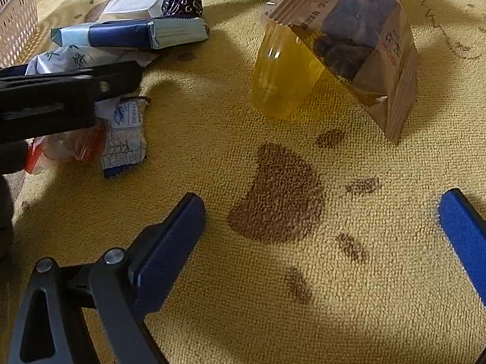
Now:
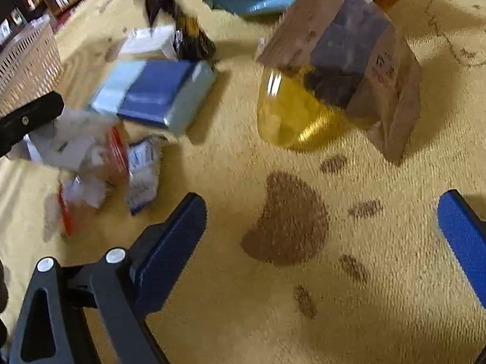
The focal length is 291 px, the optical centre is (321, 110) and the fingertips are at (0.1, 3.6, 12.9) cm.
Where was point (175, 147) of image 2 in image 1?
[159, 110]
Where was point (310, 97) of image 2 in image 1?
[316, 65]
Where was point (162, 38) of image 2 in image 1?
[150, 1]
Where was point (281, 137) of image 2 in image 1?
[276, 106]
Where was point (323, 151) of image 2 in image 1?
[319, 124]
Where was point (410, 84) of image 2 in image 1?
[409, 67]
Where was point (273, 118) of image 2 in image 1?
[270, 85]
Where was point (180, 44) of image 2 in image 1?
[172, 5]
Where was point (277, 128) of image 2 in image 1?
[273, 96]
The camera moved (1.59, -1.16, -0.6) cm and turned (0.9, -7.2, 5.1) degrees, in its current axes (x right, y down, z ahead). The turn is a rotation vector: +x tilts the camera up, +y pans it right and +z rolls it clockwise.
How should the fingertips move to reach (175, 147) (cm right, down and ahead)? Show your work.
Same point in image 1: (159, 110)
Lens distortion: too large to triangulate
Depth ≈ 16.2 cm
Right of the camera ≈ -9.0 cm
Down from the camera ≈ 2.3 cm
Offset = (right, down, depth) − fingertips = (-9.0, 2.3, 16.2) − (0.1, 3.6, 12.9) = (-9.1, -1.3, 3.3) cm
Between the fingers? no
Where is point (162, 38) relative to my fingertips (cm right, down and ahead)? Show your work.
Same point in image 1: (150, 1)
Lens distortion: too large to triangulate
Depth ≈ 21.2 cm
Right of the camera ≈ -13.3 cm
Down from the camera ≈ -6.0 cm
Offset = (right, down, depth) − fingertips = (-13.3, -6.0, 21.2) − (0.1, 3.6, 12.9) = (-13.4, -9.6, 8.3) cm
Between the fingers? no
